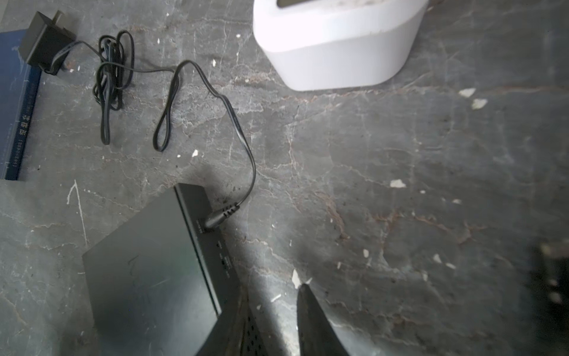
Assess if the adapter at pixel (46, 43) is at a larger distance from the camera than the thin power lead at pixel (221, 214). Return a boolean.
True
